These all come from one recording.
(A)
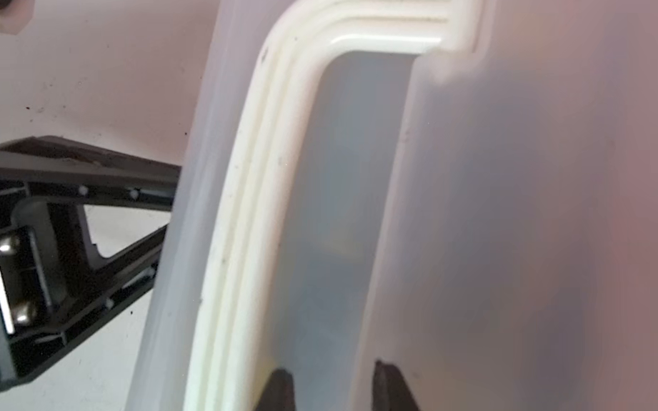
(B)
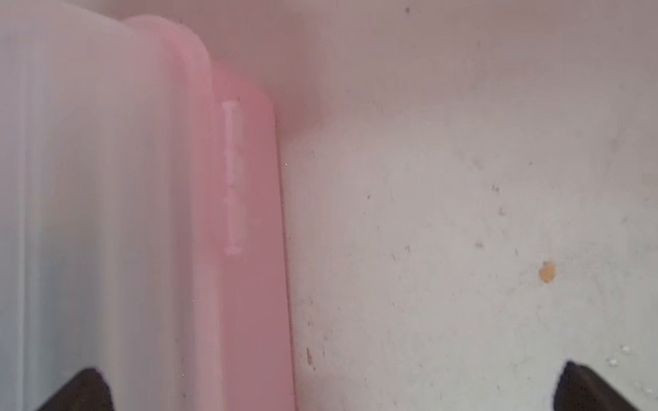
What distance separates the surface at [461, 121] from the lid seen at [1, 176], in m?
Around 0.169 metres.
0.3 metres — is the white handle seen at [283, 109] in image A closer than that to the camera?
yes
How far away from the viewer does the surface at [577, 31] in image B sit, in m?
Roughly 0.188 metres from the viewpoint.
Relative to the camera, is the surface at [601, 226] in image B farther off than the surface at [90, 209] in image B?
yes
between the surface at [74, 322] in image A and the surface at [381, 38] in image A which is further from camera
The surface at [74, 322] in image A is the farther one.
